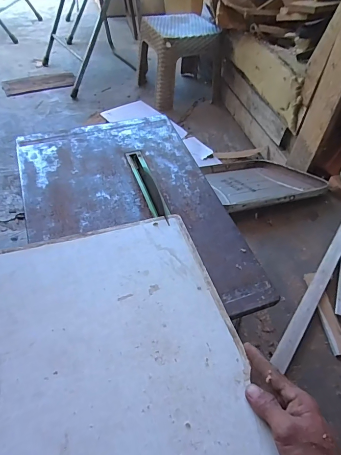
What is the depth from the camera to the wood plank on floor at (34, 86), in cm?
158.7
